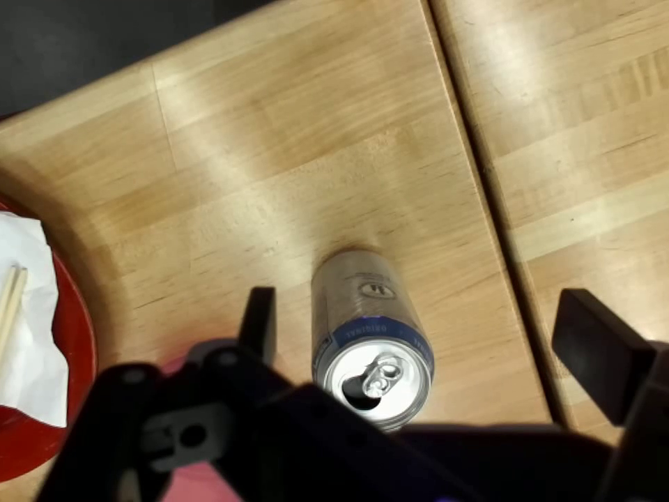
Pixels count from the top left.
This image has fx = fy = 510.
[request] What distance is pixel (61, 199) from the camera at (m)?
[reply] 0.342
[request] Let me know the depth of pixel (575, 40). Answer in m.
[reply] 0.325
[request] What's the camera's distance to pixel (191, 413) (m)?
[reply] 0.109
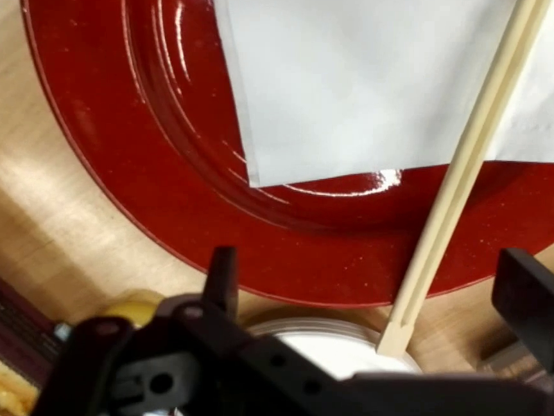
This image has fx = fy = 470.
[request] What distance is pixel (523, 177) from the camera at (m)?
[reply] 0.213
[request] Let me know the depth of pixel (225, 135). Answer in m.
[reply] 0.214
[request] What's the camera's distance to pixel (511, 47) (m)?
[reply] 0.178
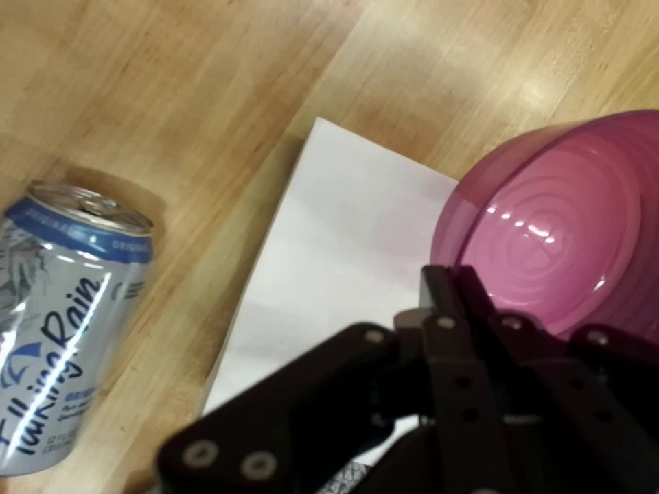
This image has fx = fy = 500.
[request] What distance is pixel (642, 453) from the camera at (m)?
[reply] 0.073
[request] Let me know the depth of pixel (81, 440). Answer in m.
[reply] 0.288
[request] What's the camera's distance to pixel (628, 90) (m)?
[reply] 0.317
